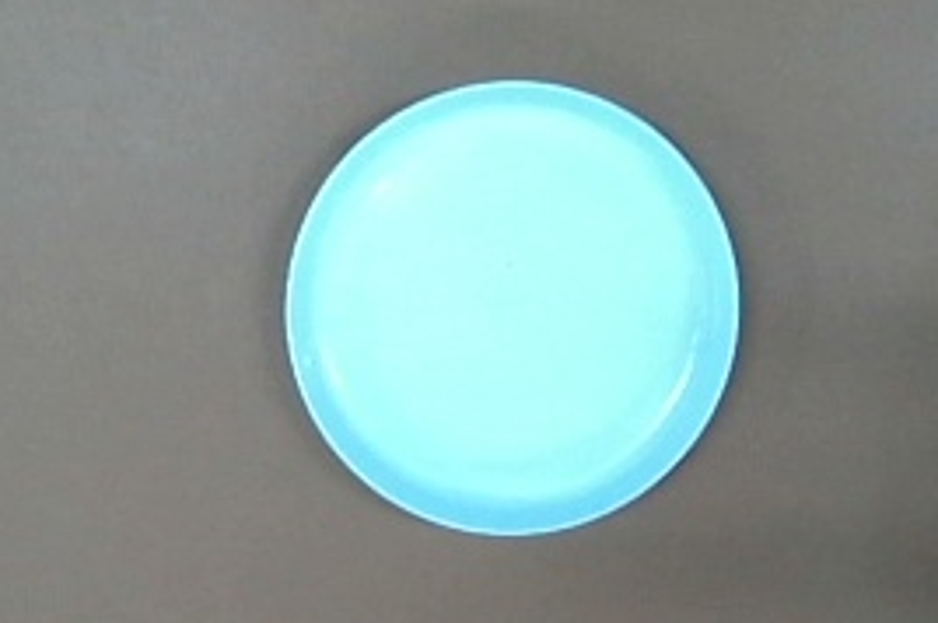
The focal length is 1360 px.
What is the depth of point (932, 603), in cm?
59.9
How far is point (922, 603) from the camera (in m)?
0.60
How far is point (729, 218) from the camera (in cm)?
56.3
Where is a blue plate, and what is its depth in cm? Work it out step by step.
Pixel: (516, 264)
Edge pixels: (512, 82), (512, 533)
Span in pixels = 533 - 82 = 451 px
Physical span: about 18.6 cm
Distance from the camera = focal length * physical span / span in pixels = 1360 * 18.6 / 451 = 56.1 cm
